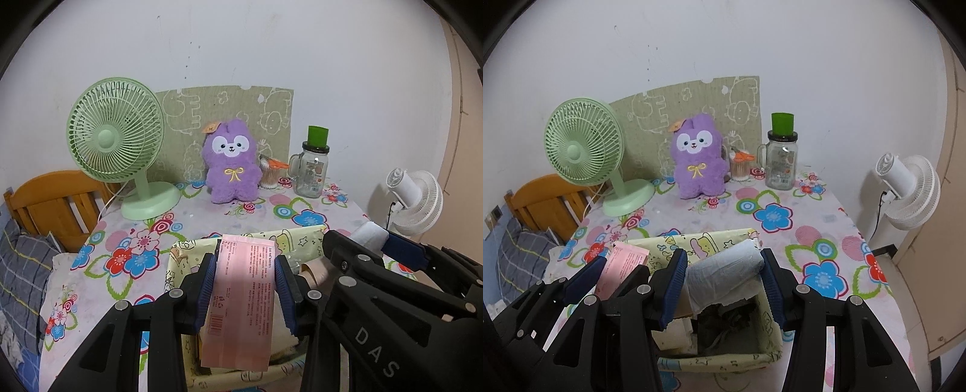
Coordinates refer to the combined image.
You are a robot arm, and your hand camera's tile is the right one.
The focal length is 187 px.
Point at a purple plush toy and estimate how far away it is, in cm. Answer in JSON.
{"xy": [697, 161], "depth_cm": 42.5}
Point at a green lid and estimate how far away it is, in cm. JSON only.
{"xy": [783, 124], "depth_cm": 36.1}
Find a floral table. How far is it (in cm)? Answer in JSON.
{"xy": [815, 223], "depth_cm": 34.3}
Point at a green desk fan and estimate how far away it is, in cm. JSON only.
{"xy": [586, 145], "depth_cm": 28.3}
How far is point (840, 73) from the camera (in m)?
0.37
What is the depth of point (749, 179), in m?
0.51
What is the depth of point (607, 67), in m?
0.35
